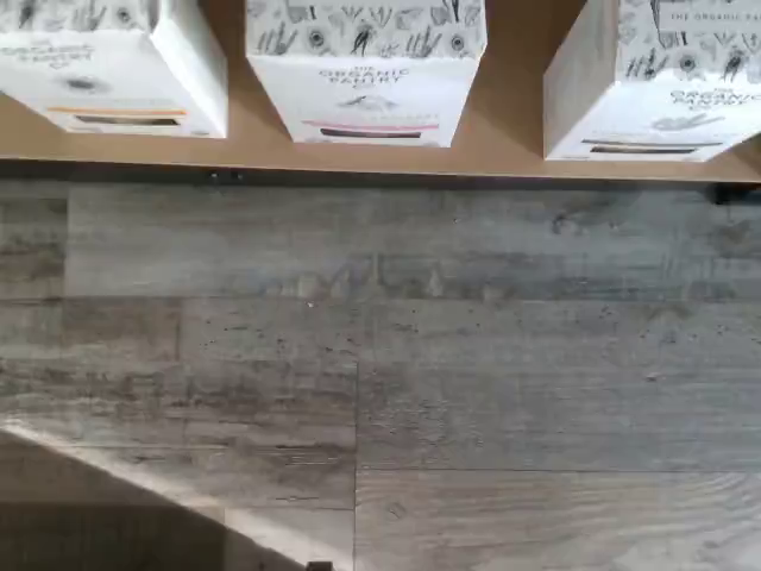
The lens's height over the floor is 608 mm.
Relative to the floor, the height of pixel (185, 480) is 0 mm.
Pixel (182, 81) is 186 mm above the floor.
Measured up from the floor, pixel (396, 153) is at 72 mm.
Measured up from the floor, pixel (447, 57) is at 251 mm.
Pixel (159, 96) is 165 mm above the floor.
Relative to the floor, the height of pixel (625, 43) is 257 mm.
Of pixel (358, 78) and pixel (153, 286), pixel (358, 78) is higher.
